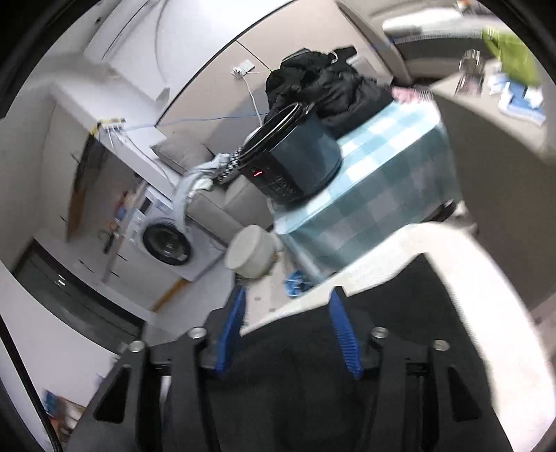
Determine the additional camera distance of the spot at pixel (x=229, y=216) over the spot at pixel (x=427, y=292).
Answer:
1328 millimeters.
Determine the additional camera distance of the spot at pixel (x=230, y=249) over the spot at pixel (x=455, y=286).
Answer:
1273 millimeters.
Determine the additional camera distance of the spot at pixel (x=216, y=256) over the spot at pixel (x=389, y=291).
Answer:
1877 millimeters.
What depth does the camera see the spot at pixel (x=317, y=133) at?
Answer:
629 millimeters.
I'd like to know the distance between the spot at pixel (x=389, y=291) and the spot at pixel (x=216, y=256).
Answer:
2053 millimeters.
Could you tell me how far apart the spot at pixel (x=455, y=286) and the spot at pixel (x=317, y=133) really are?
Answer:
607 millimeters.
